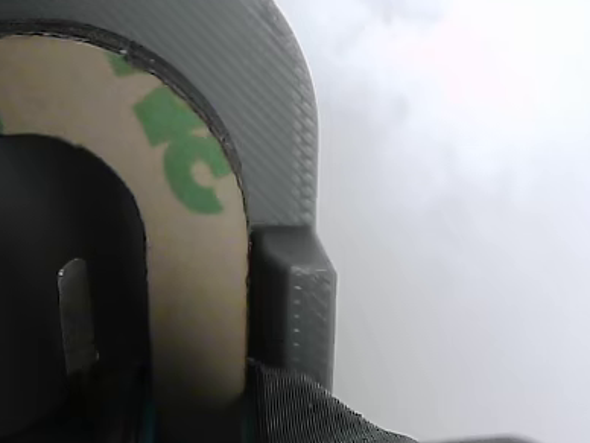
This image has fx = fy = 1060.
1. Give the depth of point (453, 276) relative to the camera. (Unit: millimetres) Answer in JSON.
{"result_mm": 214}
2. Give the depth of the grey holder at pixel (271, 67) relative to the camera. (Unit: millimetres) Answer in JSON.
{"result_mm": 144}
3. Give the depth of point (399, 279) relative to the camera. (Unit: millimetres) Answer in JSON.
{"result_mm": 213}
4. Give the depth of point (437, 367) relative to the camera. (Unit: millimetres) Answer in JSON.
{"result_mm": 218}
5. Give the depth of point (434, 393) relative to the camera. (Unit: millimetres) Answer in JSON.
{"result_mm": 219}
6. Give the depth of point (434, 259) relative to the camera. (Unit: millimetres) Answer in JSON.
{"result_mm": 212}
